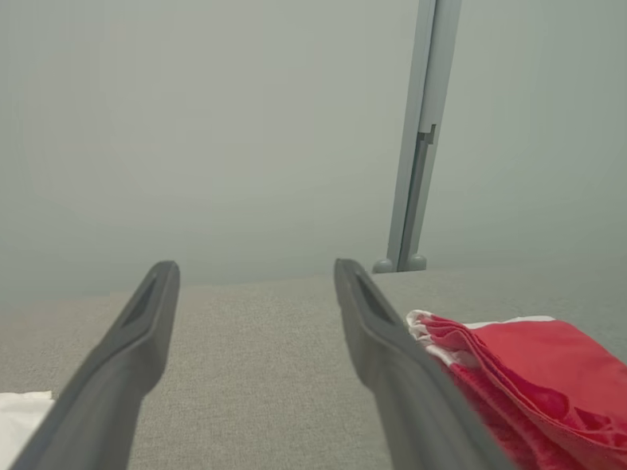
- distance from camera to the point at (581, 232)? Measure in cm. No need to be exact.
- Close to 92 centimeters.
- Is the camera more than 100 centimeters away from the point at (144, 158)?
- no
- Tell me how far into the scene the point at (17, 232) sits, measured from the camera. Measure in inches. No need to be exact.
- I'd estimate 24 inches.
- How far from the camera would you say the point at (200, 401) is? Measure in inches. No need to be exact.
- 11 inches or so.
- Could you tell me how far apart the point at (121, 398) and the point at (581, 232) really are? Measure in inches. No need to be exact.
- Approximately 42 inches.
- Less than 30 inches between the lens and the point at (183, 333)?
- yes
